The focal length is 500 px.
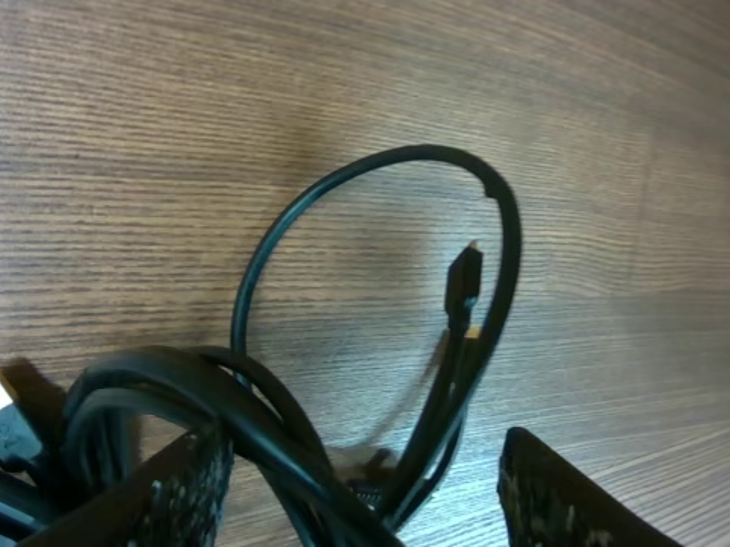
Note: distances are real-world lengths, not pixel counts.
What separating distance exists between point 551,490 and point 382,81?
17.5 centimetres

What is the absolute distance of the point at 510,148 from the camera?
242mm

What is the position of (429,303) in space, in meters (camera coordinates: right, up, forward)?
(0.030, -0.014, 0.232)

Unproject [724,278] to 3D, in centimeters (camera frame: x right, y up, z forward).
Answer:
(26.6, -0.4, 35.9)

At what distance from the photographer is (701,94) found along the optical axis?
12.25 inches

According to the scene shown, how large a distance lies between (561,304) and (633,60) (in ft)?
0.474

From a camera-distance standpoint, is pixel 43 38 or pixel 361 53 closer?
pixel 43 38

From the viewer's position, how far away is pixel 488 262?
24.7cm

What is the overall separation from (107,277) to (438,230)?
138 millimetres

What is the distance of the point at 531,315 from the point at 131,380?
20.8 cm

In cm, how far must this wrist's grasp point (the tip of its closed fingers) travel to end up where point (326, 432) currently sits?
12.7

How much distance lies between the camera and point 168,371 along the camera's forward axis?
0.114 meters

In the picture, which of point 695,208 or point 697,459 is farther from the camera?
point 697,459

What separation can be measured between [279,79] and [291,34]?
18 mm

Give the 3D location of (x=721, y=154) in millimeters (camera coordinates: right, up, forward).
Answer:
(244, 82, 332)

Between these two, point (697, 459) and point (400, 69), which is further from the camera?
point (697, 459)

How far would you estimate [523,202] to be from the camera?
252 millimetres

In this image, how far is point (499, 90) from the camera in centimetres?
23.4

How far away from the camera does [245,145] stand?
18.2 cm

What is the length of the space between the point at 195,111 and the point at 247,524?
165 mm

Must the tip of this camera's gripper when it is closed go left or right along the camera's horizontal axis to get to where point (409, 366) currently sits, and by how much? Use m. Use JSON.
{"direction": "right", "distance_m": 0.021}

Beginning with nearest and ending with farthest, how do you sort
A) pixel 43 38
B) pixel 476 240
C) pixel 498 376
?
pixel 43 38
pixel 476 240
pixel 498 376

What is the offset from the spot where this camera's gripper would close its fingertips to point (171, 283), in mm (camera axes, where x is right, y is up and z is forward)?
(-69, 30, 82)

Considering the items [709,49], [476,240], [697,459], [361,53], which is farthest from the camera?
[697,459]

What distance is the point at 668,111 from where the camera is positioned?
297 millimetres

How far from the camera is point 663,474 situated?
35.9 centimetres

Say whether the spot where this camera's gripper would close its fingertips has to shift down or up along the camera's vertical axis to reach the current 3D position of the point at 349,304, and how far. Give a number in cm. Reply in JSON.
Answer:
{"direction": "up", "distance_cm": 2.1}
